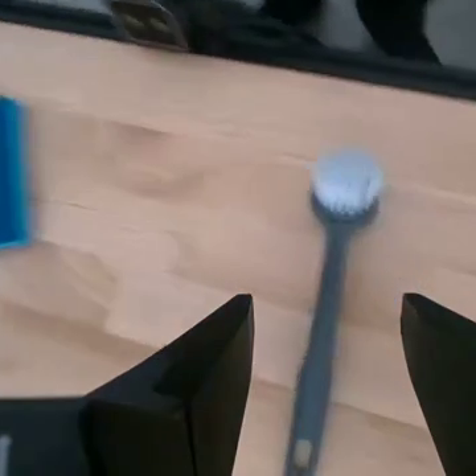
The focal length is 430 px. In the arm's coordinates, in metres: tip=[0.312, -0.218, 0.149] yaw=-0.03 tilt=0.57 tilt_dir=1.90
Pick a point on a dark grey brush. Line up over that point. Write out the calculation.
Dark grey brush: at (325, 298)
Going straight down, the gripper lands at: (366, 318)
Error right in the picture ≈ -0.020 m
Error up in the picture ≈ 0.011 m
Picture right, in the arm's axes = (cos(yaw), sin(yaw)) = (cos(-0.03), sin(-0.03)) = (1.000, -0.030)
Picture up, in the arm's axes = (-sin(yaw), cos(yaw)) = (0.030, 1.000)
Move = error right × picture right + error up × picture up = -0.020 × (1.000, -0.030) + 0.011 × (0.030, 1.000) = (-0.020, 0.012) m
Target = tip + move = (0.312, -0.218) + (-0.020, 0.012) = (0.292, -0.206) m
Distance to move = √((-0.020)² + 0.012²) = 0.023 m
Lined up before the move (within 0.02 m)? 0.023 ≥ 0.02, so no
